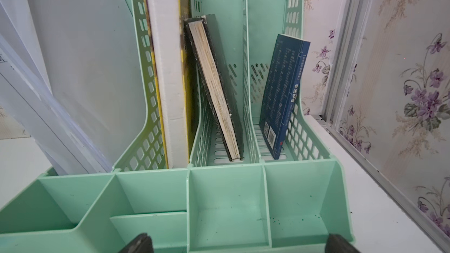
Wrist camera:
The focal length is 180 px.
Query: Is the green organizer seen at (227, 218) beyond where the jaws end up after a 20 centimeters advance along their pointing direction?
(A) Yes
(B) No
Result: (B) No
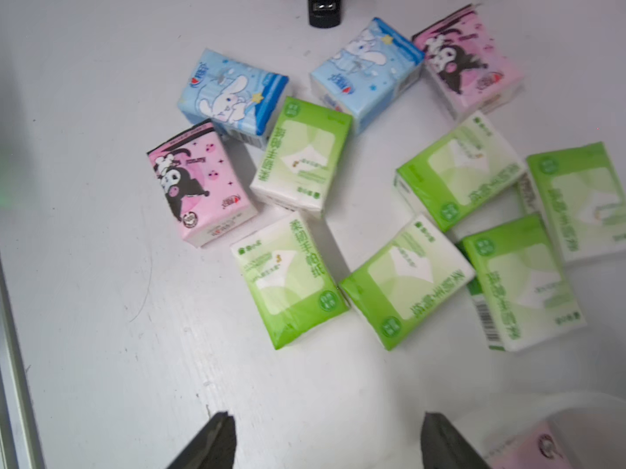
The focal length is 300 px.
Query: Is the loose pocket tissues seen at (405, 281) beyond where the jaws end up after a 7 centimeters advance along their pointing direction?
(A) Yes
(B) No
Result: (A) Yes
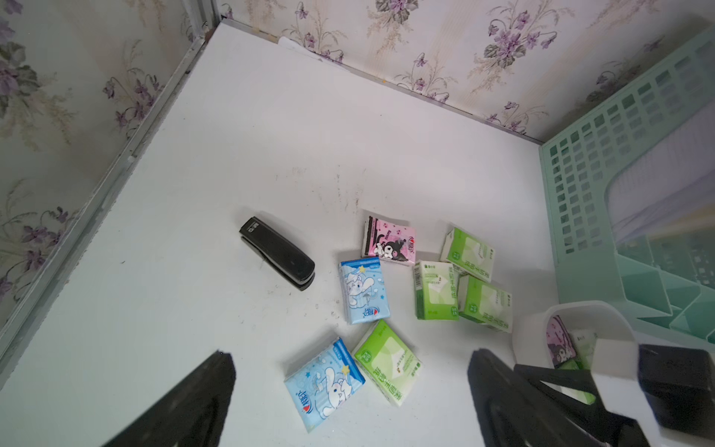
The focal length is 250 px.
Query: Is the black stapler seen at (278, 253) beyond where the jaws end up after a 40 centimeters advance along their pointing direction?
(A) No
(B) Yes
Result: (A) No
